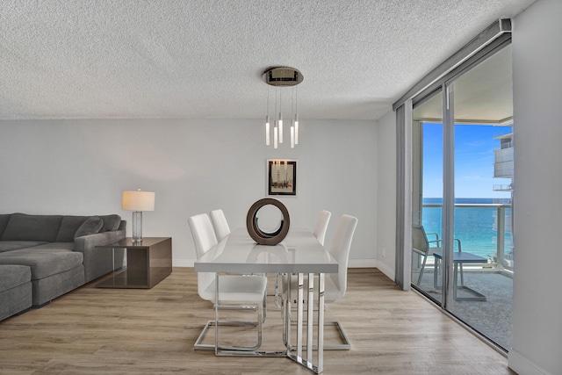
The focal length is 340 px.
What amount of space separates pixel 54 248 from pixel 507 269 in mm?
4770

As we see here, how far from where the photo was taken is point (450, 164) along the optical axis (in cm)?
316

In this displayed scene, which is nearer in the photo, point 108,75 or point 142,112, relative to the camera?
point 108,75

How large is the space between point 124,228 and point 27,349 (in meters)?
2.78

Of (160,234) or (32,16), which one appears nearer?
(32,16)

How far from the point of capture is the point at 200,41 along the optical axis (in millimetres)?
2559

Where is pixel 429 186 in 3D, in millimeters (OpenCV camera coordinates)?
(1623, -10, 3662)

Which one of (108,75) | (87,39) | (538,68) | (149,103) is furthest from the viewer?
(149,103)

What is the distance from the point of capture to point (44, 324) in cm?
292

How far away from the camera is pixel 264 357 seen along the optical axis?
235 cm

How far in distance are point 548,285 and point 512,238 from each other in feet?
1.60

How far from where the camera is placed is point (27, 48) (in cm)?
269

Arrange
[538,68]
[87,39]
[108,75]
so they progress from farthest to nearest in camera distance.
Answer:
1. [108,75]
2. [87,39]
3. [538,68]

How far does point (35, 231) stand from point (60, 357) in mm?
3229

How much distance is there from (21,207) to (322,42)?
5413mm

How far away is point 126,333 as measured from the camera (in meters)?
2.75

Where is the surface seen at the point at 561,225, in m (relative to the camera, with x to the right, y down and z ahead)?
(1.53, 0.21, 1.83)

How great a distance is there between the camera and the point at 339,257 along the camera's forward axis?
2426 millimetres

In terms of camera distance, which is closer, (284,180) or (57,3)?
(57,3)

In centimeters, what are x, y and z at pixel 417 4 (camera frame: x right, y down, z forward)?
(83, -111, 204)

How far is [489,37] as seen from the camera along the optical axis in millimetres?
2350

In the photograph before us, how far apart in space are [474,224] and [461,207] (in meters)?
0.20

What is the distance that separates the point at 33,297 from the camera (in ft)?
10.9
